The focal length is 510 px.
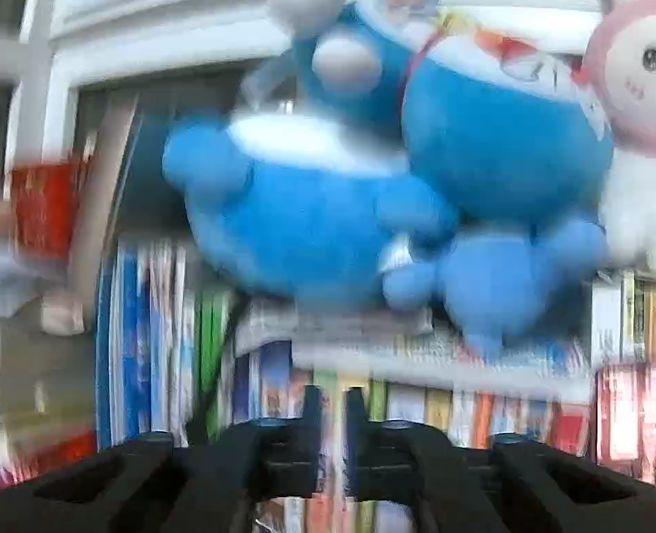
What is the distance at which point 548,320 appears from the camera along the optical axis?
11.98 inches

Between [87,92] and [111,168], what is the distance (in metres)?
0.379

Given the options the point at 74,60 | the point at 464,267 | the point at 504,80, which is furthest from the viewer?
the point at 74,60

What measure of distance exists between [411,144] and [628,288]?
16.7 centimetres

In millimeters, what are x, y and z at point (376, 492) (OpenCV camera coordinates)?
(9, 41, 89)

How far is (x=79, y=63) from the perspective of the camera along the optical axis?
24.61 inches

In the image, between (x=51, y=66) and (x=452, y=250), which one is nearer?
(x=452, y=250)

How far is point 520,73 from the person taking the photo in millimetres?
262

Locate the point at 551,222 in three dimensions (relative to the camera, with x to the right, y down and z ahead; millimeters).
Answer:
(132, -27, 287)

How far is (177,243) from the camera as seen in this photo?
1.143 ft

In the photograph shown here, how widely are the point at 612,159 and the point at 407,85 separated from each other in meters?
0.149

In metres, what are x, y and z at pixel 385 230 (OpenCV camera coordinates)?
(0.035, -0.022, 0.315)

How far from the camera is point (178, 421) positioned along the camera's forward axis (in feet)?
1.151

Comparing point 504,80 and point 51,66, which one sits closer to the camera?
point 504,80

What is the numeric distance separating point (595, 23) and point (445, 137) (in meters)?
0.198

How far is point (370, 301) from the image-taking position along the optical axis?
1.075 feet

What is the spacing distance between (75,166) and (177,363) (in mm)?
184

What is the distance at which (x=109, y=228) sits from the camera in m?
0.348

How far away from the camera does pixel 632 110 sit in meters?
0.312

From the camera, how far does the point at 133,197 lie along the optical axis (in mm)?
361

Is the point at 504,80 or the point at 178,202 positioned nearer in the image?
the point at 504,80

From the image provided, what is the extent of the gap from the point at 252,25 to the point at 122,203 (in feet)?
0.865

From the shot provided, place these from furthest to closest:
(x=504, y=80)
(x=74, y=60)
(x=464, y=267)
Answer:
1. (x=74, y=60)
2. (x=464, y=267)
3. (x=504, y=80)
